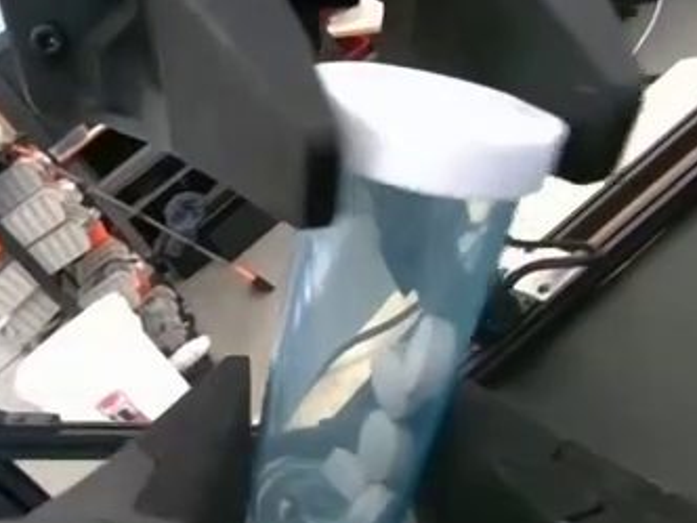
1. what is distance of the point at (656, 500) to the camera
6.5 cm.
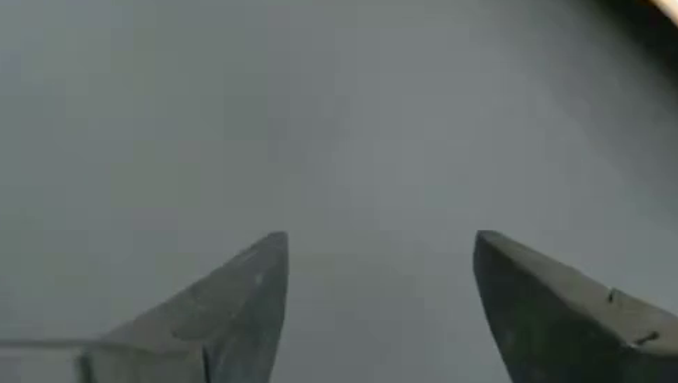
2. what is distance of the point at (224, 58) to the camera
29.0 cm.
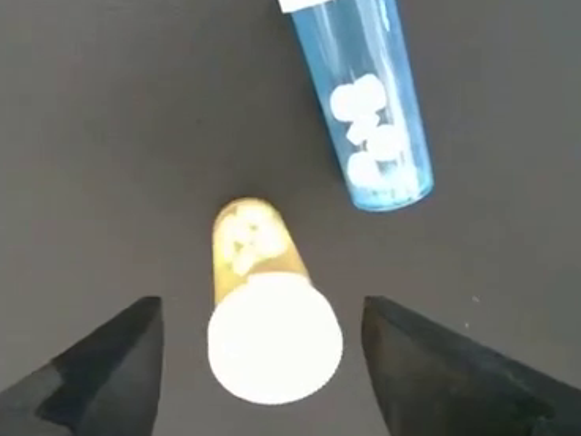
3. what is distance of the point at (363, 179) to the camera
12.5 cm.
